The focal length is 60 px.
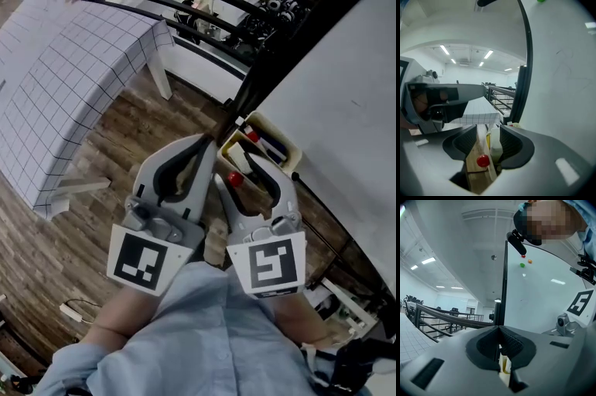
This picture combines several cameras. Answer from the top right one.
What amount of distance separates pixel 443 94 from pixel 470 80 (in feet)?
17.917

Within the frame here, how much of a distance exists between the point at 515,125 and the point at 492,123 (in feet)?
2.008

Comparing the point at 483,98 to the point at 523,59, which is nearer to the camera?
the point at 483,98

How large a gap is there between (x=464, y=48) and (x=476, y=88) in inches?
172.37

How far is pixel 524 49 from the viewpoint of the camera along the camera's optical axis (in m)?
1.639

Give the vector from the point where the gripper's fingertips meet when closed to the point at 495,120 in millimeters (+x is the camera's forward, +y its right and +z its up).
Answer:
(605, 2, -234)

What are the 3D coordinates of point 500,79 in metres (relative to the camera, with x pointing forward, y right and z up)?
(5.551, 0.305, 1.784)

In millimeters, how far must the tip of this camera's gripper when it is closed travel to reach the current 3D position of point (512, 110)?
107

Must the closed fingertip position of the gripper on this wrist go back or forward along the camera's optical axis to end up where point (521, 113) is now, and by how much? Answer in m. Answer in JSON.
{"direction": "forward", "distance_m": 0.061}

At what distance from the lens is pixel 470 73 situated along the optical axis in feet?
15.097

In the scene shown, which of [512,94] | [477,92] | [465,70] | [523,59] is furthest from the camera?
[465,70]

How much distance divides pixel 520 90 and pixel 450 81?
615.3cm

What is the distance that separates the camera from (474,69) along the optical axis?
465.0 cm

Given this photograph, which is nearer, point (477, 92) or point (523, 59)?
point (477, 92)

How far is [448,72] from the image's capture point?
12.872 ft

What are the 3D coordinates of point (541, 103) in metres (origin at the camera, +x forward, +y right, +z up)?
(0.114, 0.096, -0.011)

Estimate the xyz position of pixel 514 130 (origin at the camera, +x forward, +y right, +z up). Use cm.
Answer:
(7.5, 2.4, -4.5)

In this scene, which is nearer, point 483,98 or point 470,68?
point 483,98

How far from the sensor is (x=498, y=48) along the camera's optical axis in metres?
1.386

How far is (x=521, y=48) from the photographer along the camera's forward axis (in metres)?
1.601

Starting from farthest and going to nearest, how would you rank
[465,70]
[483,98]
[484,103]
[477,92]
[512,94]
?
[465,70] → [483,98] → [484,103] → [512,94] → [477,92]

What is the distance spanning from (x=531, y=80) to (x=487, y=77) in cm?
537.6

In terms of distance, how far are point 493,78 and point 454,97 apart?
5.498 meters

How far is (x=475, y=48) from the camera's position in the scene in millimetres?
2755

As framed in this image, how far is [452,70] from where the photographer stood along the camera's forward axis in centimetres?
401.8

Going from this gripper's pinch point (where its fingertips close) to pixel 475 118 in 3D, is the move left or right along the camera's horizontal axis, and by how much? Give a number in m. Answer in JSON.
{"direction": "left", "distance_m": 0.222}

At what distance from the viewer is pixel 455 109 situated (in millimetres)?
111
